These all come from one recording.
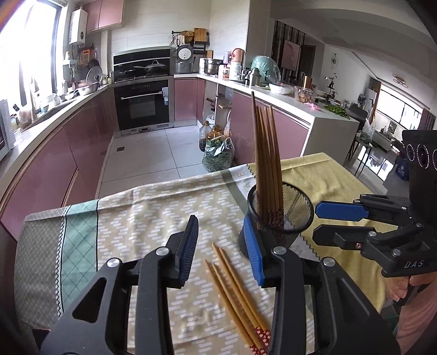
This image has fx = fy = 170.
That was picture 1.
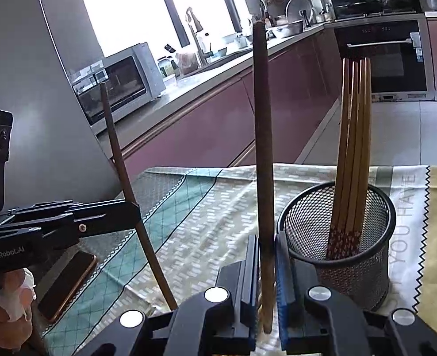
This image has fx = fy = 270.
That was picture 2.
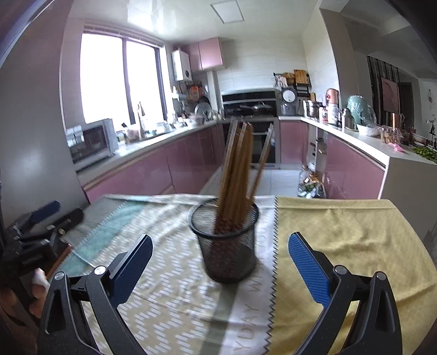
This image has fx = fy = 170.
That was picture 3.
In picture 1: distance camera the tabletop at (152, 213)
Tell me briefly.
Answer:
27.7 cm, roughly.
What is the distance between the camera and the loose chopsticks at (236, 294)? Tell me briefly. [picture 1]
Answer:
Roughly 18.2 cm from the viewpoint.
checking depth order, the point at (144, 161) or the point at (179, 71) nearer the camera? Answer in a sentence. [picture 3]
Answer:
That would be the point at (144, 161).
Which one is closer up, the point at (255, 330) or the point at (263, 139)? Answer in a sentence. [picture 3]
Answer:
It looks like the point at (255, 330) is nearer.
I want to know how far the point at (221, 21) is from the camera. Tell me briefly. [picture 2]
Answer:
Close to 212.8 cm.
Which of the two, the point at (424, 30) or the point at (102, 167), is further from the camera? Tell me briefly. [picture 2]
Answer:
The point at (424, 30), I'd say.
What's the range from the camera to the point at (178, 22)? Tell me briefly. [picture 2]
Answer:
Roughly 173.2 cm.
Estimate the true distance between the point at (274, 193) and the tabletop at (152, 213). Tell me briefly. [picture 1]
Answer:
roughly 20.6 cm
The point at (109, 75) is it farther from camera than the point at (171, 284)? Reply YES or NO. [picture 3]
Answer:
YES.
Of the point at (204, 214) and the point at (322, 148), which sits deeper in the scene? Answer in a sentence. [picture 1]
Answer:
The point at (322, 148) sits farther back.
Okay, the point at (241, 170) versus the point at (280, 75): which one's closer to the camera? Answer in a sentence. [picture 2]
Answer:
The point at (241, 170) is nearer the lens.
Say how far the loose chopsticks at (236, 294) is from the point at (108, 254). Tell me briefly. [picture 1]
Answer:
Straight line: 20.2 cm.
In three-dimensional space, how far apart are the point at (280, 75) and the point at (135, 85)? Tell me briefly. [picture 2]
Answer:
Estimated: 87.9 cm.
